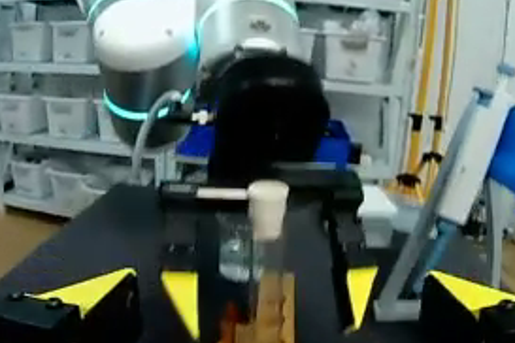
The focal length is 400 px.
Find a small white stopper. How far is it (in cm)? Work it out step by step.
Position in the image: (268, 195)
Edge pixels: (267, 181), (267, 240)
Apparent size = 240 − 181 = 59 px
Actual size ≈ 3.1 cm
Distance from the camera = focal length × actual size / apparent size = 400 × 3.1 / 59 = 21.0 cm
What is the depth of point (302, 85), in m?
0.219
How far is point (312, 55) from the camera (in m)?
1.882
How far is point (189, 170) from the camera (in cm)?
230.1
